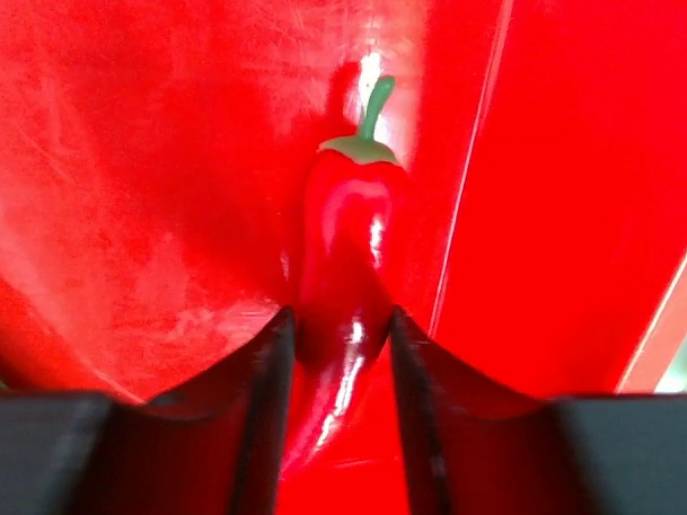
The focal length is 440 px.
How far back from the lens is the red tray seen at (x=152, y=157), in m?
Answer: Maybe 0.123m.
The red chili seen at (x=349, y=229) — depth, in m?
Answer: 0.116m from the camera.
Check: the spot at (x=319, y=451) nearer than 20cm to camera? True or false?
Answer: True
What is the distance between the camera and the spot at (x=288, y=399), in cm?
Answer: 13.1cm.
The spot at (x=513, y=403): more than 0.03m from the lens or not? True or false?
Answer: True
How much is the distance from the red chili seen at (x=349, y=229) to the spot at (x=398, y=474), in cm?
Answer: 14.1cm
